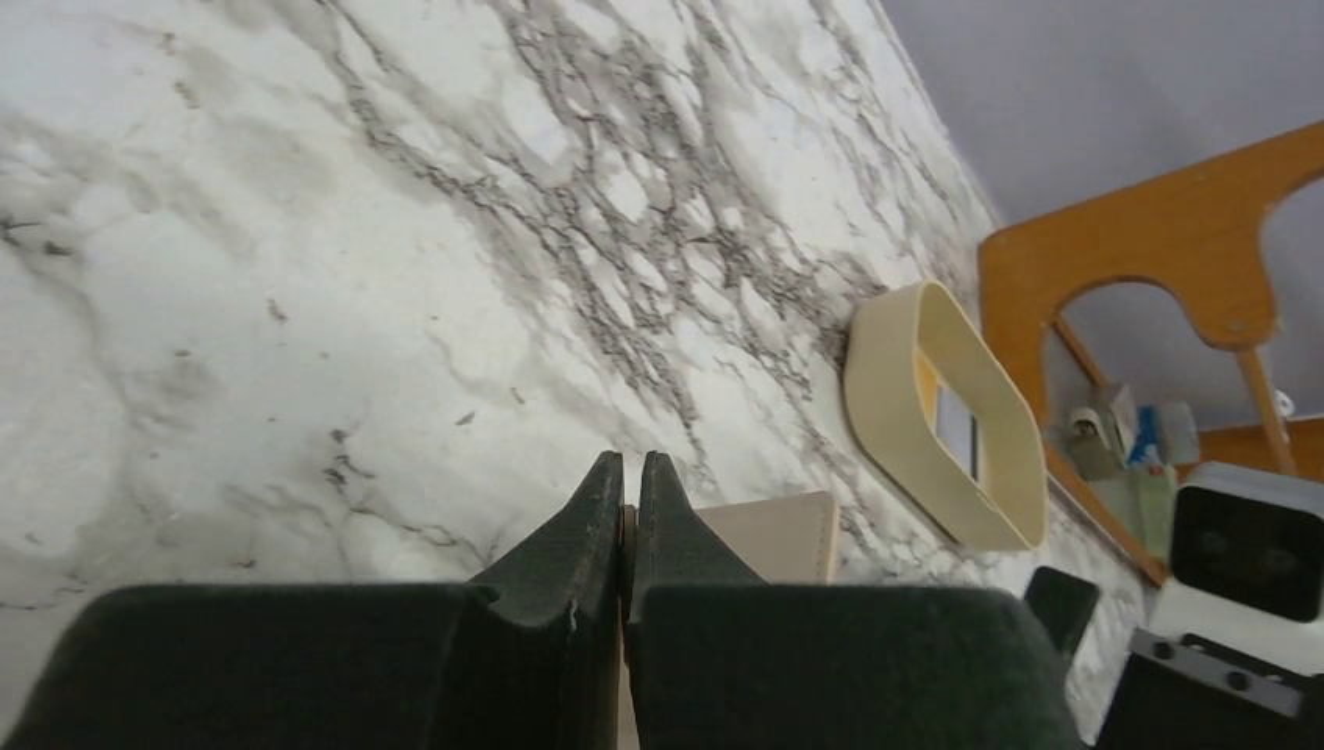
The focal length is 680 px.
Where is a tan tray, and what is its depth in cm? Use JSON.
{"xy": [865, 372], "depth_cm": 34.3}
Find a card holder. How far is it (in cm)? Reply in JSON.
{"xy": [775, 536], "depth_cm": 16.9}
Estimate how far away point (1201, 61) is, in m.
0.513
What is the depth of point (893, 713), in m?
0.030
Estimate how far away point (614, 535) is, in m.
0.097
